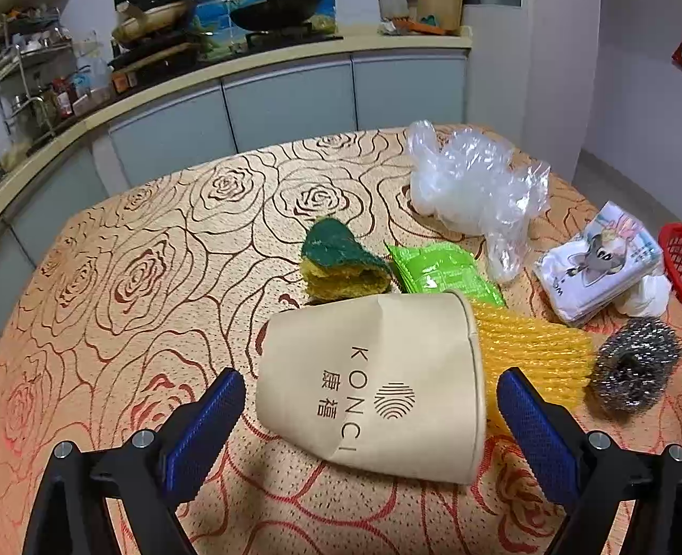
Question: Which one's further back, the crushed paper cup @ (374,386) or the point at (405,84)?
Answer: point at (405,84)

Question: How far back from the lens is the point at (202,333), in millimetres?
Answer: 189

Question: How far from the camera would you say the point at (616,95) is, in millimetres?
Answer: 1237

